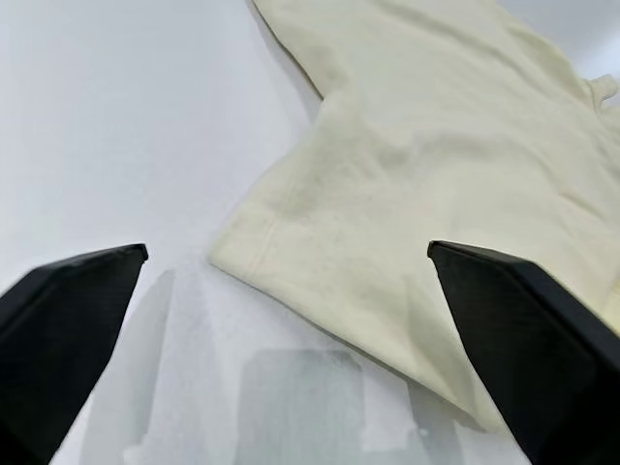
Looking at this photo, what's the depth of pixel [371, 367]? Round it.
That's 0.12 metres.

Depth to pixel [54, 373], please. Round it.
The camera is 0.06 metres from pixel [54, 373].

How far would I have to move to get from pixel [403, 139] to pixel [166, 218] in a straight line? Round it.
Roughly 0.14 metres.

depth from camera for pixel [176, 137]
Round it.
Maybe 0.15 metres.

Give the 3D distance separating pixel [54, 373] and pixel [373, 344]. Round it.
roughly 0.10 metres

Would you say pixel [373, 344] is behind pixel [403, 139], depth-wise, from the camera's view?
nope

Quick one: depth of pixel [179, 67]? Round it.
About 0.17 metres.

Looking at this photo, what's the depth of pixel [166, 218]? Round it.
Depth: 0.13 metres.

